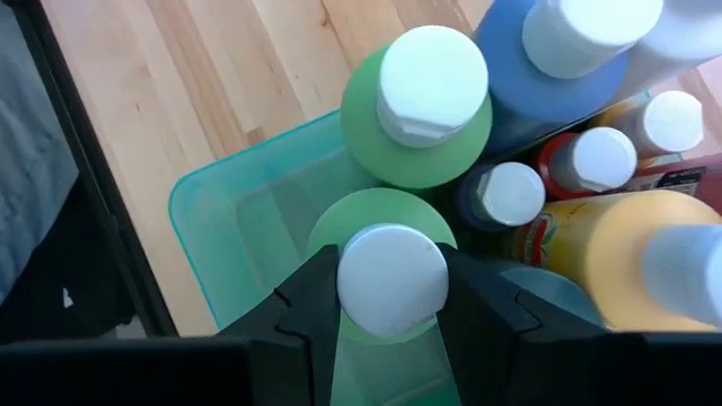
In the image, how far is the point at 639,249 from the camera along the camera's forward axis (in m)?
0.110

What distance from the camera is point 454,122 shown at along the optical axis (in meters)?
0.089

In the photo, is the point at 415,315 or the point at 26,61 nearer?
the point at 415,315

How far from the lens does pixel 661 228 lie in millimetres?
111

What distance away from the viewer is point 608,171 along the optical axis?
0.153 metres

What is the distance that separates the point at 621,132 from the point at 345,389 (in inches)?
8.53

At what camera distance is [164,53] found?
0.262 metres

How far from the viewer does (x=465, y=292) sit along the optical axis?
0.079 meters

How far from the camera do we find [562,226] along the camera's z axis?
136 millimetres

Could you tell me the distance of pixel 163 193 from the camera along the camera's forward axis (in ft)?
0.839

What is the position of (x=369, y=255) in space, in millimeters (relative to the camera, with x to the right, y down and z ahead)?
(3, 13, 90)

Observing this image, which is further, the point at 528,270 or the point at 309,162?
the point at 309,162

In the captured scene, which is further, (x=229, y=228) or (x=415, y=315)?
(x=229, y=228)

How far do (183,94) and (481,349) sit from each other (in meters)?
0.261

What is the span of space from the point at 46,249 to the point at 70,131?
351mm

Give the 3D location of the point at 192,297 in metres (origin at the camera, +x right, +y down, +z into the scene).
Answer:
(-0.114, 0.066, 0.252)

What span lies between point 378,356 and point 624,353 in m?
0.226

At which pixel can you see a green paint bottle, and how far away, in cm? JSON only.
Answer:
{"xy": [384, 230], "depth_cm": 9.0}
